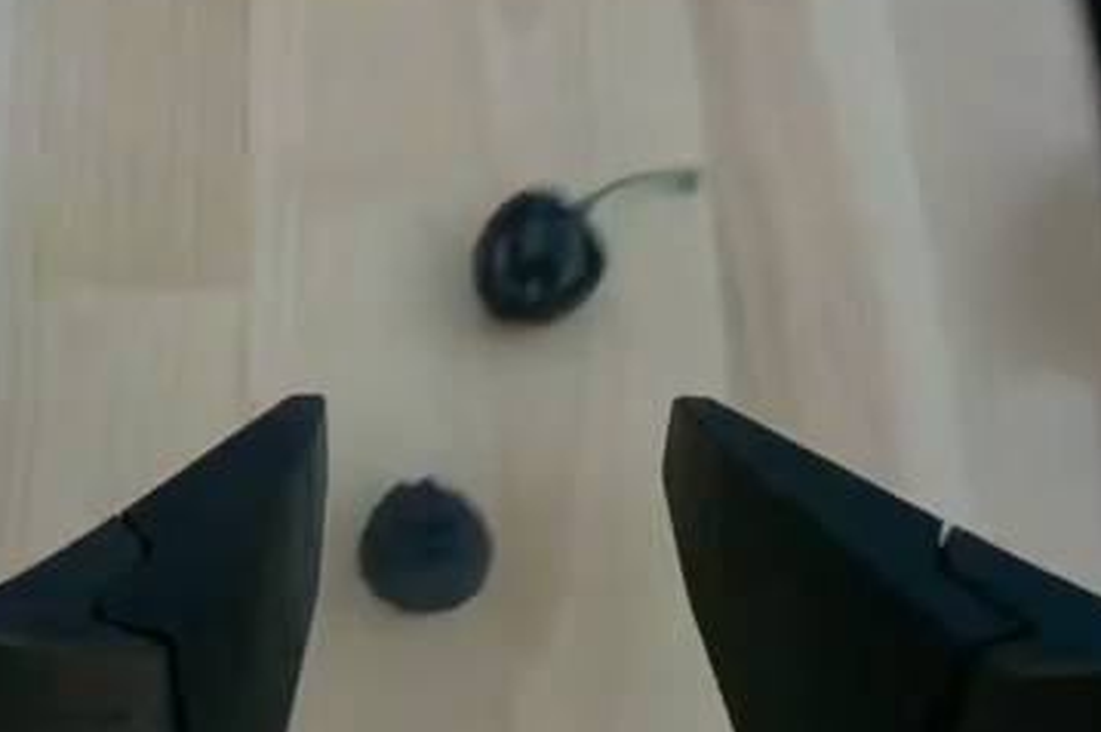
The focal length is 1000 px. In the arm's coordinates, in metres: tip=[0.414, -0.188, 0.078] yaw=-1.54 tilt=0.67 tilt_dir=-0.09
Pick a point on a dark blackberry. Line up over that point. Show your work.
Dark blackberry: at (425, 542)
Where the gripper would land: (435, 505)
Error right in the image ~ -0.002 m
Error up in the image ~ -0.007 m
Image right, in the arm's axes = (cos(yaw), sin(yaw)) = (cos(-1.54), sin(-1.54)) = (0.031, -1.000)
Image up, in the arm's axes = (-sin(yaw), cos(yaw)) = (1.000, 0.031)
Move = error right * image right + error up * image up = -0.002 * (0.031, -1.000) + (-0.007) * (1.000, 0.031) = (-0.007, 0.002) m
Goal = tip + move = (0.414, -0.188) + (-0.007, 0.002) = (0.407, -0.186) m
Length of the move = sqrt((-0.007)**2 + 0.002**2) = 0.007 m
Lined up to begin with (within 0.02 m)? 0.007 < 0.02, so yes
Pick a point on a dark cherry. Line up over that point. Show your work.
Dark cherry: at (539, 256)
Where the gripper would land: (435, 505)
Error right in the image ~ 0.018 m
Error up in the image ~ 0.043 m
Image right, in the arm's axes = (cos(yaw), sin(yaw)) = (cos(-1.54), sin(-1.54)) = (0.031, -1.000)
Image up, in the arm's axes = (-sin(yaw), cos(yaw)) = (1.000, 0.031)
Move = error right * image right + error up * image up = 0.018 * (0.031, -1.000) + 0.043 * (1.000, 0.031) = (0.044, -0.017) m
Goal = tip + move = (0.414, -0.188) + (0.044, -0.017) = (0.458, -0.205) m
Length of the move = sqrt(0.044**2 + (-0.017)**2) = 0.047 m
Lined up to begin with (within 0.02 m)? 0.047 >= 0.02, so no
